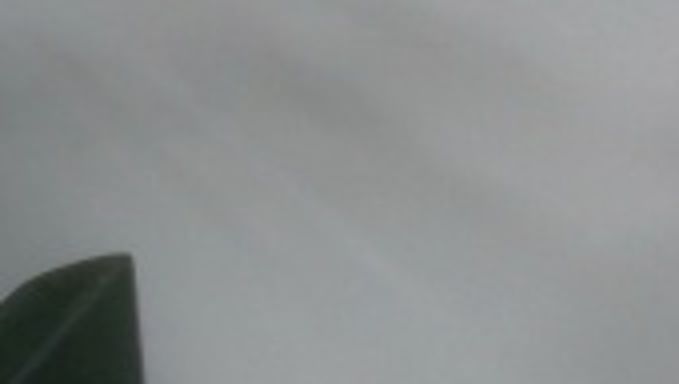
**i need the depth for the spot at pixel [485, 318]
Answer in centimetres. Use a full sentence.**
The distance from the camera to the spot at pixel [485, 318] comes out to 23.9 centimetres.

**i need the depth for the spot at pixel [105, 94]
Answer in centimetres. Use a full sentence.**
The distance from the camera to the spot at pixel [105, 94] comes out to 35.0 centimetres.

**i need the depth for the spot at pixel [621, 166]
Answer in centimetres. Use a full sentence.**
The distance from the camera to the spot at pixel [621, 166] comes out to 29.1 centimetres.

